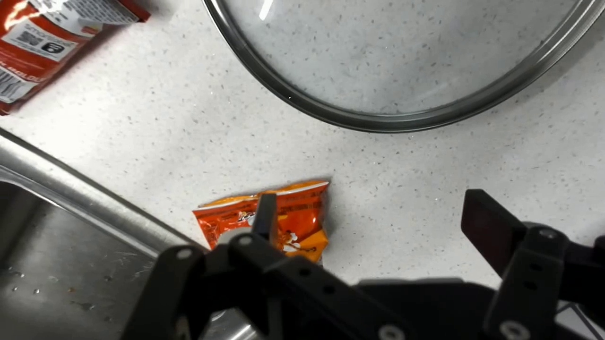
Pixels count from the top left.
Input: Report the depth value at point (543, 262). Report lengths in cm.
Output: ~9.3 cm
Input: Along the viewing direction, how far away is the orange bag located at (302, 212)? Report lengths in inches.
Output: ~11.2 in
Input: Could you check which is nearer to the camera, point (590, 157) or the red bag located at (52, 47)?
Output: The red bag located at (52, 47)
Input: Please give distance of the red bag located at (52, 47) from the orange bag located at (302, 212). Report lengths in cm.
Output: ~20.5 cm
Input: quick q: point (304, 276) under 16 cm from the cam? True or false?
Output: True
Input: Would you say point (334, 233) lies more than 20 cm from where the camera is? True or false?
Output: True
